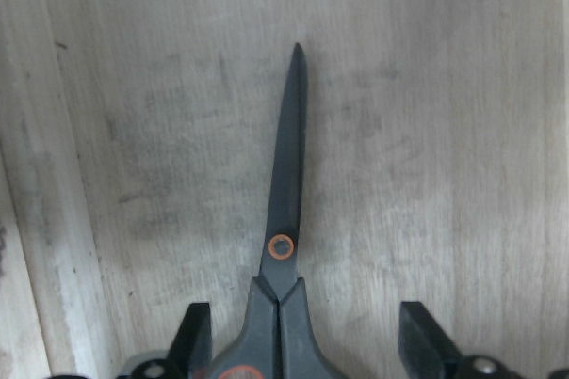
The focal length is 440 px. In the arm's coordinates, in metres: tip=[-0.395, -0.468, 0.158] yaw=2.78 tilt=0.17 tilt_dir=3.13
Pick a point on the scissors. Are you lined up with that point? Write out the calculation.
Scissors: pixel (274, 348)
Going straight down, the gripper lands at: (293, 291)
Gap right in the image ≈ -0.009 m
Gap up in the image ≈ -0.025 m
Image right, in the arm's axes = (cos(yaw), sin(yaw)) = (cos(2.78), sin(2.78)) = (-0.935, 0.354)
Image up, in the arm's axes = (-sin(yaw), cos(yaw)) = (-0.354, -0.935)
Move = gap right × image right + gap up × image up = -0.009 × (-0.935, 0.354) + (-0.025) × (-0.354, -0.935) = (0.017, 0.020) m
New position = tip + move = (-0.395, -0.468) + (0.017, 0.020) = (-0.378, -0.448) m
Distance to move = √(0.017² + 0.020²) = 0.026 m
Lined up (within 0.02 m)? 0.026 ≥ 0.02, so no
